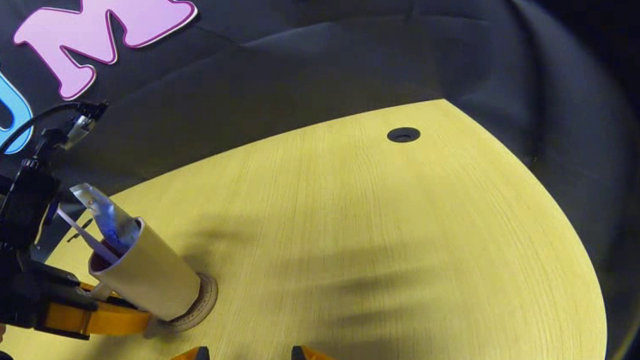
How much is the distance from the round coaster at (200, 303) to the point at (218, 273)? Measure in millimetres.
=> Somewhere around 50 mm.
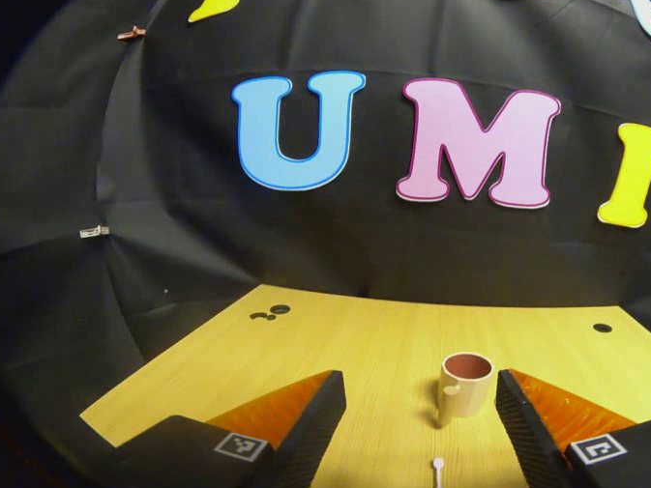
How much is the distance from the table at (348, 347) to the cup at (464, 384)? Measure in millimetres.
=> Somewhere around 290 mm.
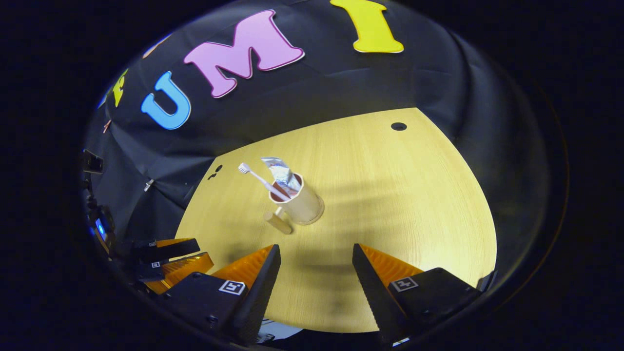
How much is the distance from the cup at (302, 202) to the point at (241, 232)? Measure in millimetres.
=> Somewhere around 235 mm.
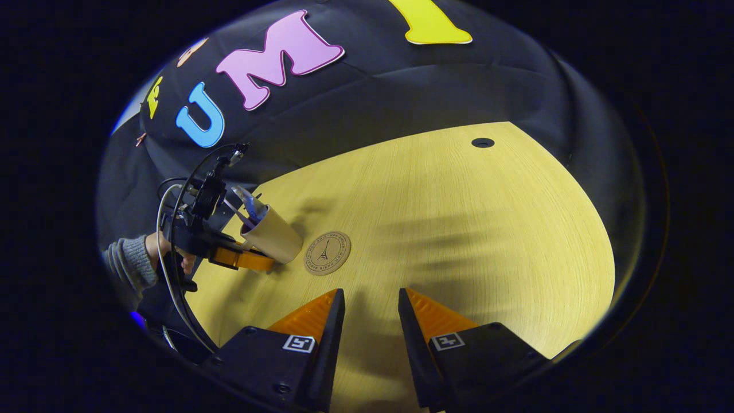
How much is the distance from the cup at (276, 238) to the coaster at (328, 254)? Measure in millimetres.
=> Somewhere around 98 mm.
